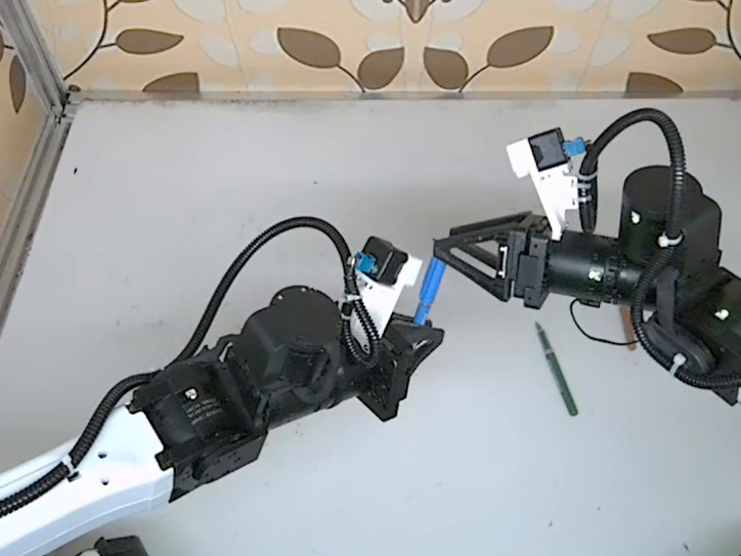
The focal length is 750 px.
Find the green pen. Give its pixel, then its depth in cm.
(560, 383), 91.3 cm
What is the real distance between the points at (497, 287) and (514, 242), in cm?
4.2
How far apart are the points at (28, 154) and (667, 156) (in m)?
1.02
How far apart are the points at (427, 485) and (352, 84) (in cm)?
64.4
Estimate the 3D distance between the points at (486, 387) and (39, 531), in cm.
56.7
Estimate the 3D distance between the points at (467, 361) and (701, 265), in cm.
42.5
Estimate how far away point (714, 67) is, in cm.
121.0
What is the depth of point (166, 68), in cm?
121.9
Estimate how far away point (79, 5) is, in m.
1.13
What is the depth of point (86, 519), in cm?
48.8
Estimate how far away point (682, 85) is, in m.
1.25
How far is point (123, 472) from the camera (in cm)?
49.9
